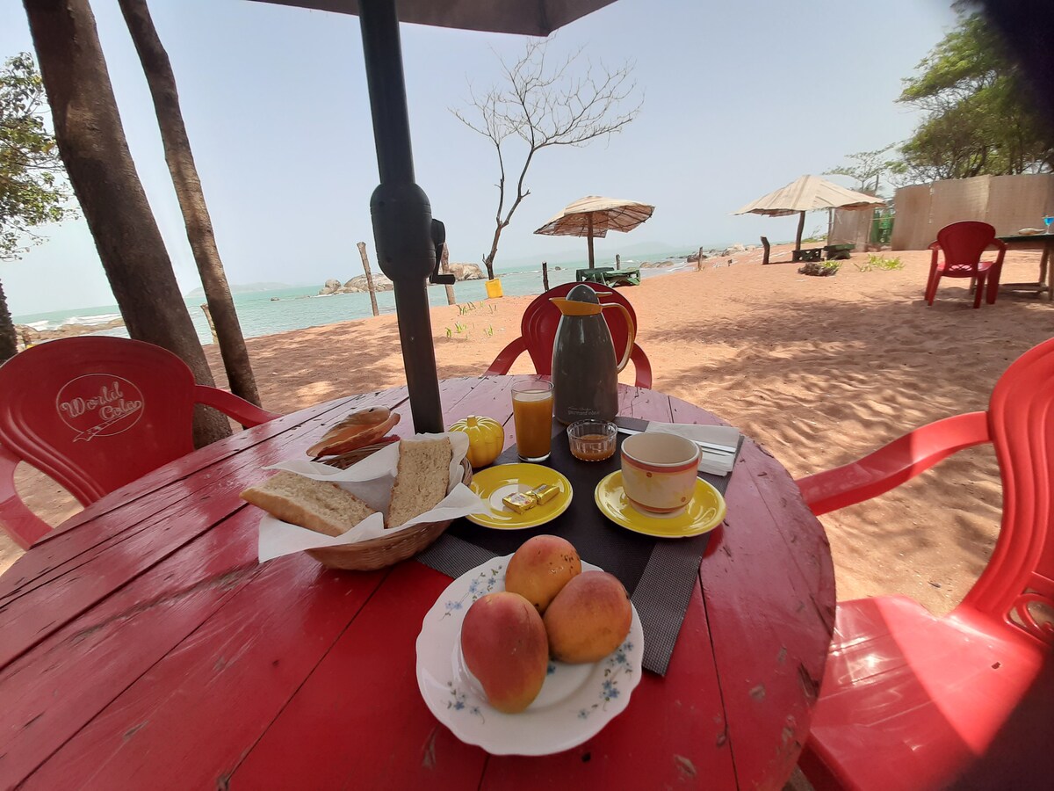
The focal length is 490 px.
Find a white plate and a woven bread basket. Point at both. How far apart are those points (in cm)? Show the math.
White plate: at (552, 705), depth ~ 42.2 cm
Woven bread basket: at (385, 543), depth ~ 56.7 cm
Gap across the image ~ 20.7 cm
Depth gap = 56.7 - 42.2 = 14.5 cm
Distance = sqrt(gap across the image**2 + depth gap**2) = sqrt(20.7**2 + 14.5**2) = 25.3 cm
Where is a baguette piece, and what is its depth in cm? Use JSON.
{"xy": [309, 503], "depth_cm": 62.1}
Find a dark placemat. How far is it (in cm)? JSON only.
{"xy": [595, 544], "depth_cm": 63.1}
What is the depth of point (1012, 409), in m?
0.823
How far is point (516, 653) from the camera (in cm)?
41.8
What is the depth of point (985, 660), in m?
0.721
